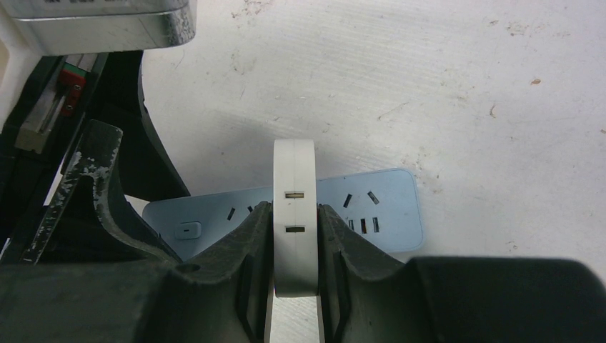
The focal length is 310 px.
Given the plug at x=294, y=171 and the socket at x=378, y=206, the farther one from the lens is the socket.
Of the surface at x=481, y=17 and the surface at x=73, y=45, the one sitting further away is the surface at x=481, y=17.
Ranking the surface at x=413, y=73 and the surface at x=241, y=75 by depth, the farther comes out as the surface at x=241, y=75.
